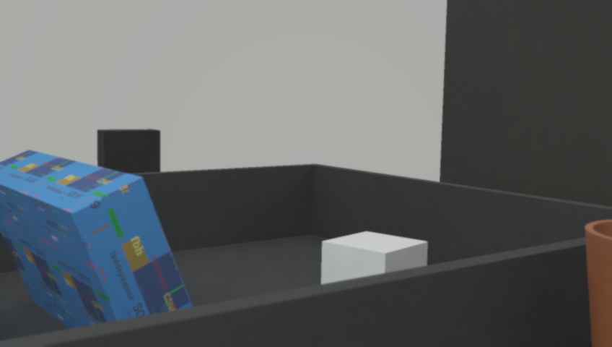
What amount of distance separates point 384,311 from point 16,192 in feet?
0.729

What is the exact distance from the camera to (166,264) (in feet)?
1.215

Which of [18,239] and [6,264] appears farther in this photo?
[6,264]

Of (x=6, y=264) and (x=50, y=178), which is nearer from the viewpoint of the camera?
(x=50, y=178)

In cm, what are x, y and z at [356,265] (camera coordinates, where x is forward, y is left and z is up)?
(47.0, -3.2, -5.8)

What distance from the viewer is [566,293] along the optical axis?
37.5 centimetres

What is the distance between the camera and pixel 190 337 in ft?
0.804

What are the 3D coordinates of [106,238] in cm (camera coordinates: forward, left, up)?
(35.0, 9.4, -3.0)

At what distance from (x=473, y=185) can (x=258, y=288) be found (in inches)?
63.37

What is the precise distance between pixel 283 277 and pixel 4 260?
22.0cm

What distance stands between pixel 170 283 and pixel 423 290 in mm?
132

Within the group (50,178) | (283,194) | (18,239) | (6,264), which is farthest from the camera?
(283,194)

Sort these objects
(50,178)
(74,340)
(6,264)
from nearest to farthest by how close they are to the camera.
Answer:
1. (74,340)
2. (50,178)
3. (6,264)

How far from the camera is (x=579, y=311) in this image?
384mm

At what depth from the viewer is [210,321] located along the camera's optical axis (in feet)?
0.818

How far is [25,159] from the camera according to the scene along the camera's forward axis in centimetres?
47.4

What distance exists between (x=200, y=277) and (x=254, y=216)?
14.9cm

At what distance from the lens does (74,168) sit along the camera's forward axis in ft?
1.357

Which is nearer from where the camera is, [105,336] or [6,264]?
[105,336]

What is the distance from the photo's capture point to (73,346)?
221 mm

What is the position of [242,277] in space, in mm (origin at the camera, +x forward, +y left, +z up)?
(589, 50, -82)

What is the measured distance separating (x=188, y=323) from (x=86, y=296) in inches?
6.31

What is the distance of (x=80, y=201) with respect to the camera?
351 mm
